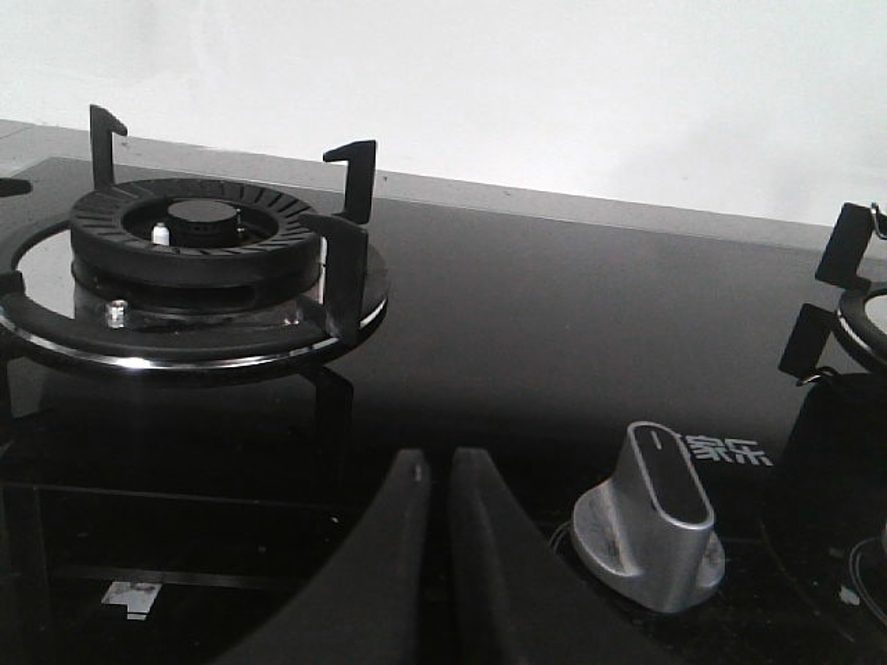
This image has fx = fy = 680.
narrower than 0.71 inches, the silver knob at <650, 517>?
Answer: nope
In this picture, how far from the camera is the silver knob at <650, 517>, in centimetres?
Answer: 17.6
